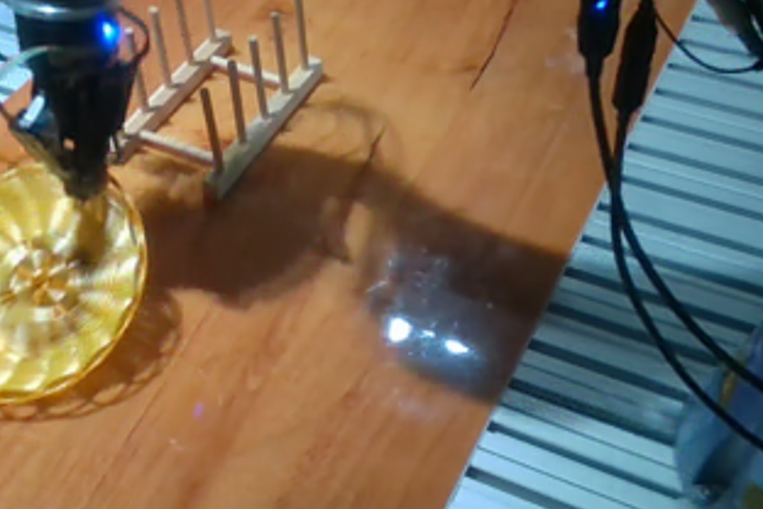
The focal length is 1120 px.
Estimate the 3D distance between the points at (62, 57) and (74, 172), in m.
0.115
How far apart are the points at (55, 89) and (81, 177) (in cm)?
9.6
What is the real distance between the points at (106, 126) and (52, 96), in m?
0.077
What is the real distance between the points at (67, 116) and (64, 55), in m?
0.060
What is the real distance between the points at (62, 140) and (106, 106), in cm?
4.5
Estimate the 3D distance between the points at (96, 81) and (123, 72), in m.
0.045
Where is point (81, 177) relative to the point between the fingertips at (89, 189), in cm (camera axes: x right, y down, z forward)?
0.0, -0.8, -2.7
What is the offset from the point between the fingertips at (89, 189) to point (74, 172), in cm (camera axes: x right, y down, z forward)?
-0.4, -1.1, -3.7
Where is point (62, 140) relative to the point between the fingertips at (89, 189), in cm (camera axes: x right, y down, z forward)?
-1.2, -3.6, -4.2
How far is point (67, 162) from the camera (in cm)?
88.1
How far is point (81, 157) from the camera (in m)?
0.896
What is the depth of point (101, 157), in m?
0.924
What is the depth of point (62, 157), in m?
0.873
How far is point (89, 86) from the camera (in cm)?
87.4
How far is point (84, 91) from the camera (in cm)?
85.8
